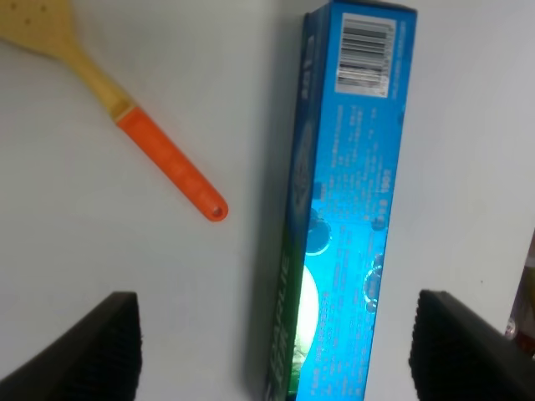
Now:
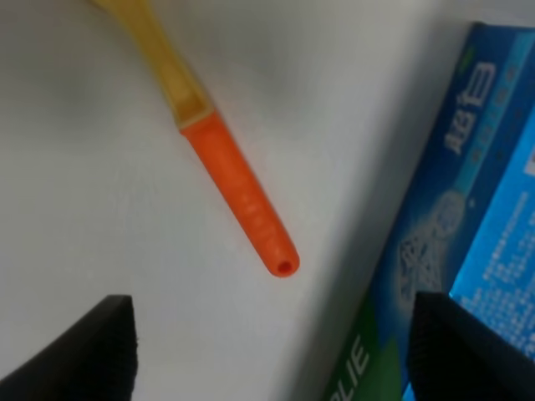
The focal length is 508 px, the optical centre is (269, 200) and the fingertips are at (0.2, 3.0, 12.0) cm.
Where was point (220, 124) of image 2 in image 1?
[143, 115]
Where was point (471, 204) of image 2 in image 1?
[314, 124]
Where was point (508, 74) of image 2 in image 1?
[318, 37]
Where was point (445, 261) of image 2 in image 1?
[308, 167]
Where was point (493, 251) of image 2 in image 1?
[332, 148]
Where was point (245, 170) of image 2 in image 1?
[169, 144]
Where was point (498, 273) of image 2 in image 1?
[340, 162]
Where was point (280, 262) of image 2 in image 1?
[213, 210]
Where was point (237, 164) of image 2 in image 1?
[162, 141]
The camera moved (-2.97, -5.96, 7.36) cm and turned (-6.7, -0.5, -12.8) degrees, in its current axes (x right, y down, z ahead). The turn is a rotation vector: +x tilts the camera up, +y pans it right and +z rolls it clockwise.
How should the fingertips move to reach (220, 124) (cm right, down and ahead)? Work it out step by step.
Same point in image 1: (143, 115)
Lens distortion: small
Without the rotation = (143, 115) rotated by (6.7, 0.5, 12.8) degrees = (173, 27)
Disparity in y = 27 - 124 = -97 px
Pixels from centre = 27 - 200 = -173 px
Depth = (focal length * move down - pixels from centre * move ahead) / disparity = (508 * (-5.96) - (-173) * 7.36) / (-97) = (-3027.68 - (-1273.28)) / (-97) = -1754.4 / (-97) = 18.1 cm
Right of the camera = (x - centre x) * depth / focal length = (220 - 269) * 18.1 / 508 = -1.7 cm
Down from the camera = (y - centre y) * depth / focal length = (124 - 200) * 18.1 / 508 = -2.7 cm
Offset = (right, down, depth) - fingertips = (-1.7, -2.7, 18.1) - (0.2, 3.0, 12.0) = (-1.9, -5.7, 6.1) cm
Between the fingers? no
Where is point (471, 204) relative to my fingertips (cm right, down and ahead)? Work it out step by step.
Same point in image 1: (314, 124)
Lens distortion: small
Without the rotation = (314, 124) rotated by (6.7, 0.5, 12.8) degrees = (342, 75)
Disparity in x = 342 - 471 = -129 px
Pixels from centre = 342 - 269 = 73 px
Depth = (focal length * move right - pixels from centre * move ahead) / disparity = (508 * (-2.97) - 73 * 7.36) / (-129) = (-1508.76 - 537.28) / (-129) = -2046.04 / (-129) = 15.9 cm
Right of the camera = (x - centre x) * depth / focal length = (471 - 269) * 15.9 / 508 = 6.3 cm
Down from the camera = (y - centre y) * depth / focal length = (204 - 200) * 15.9 / 508 = 0.1 cm
Offset = (right, down, depth) - fingertips = (6.3, 0.1, 15.9) - (0.2, 3.0, 12.0) = (6.1, -2.9, 3.9) cm
Between the fingers? no
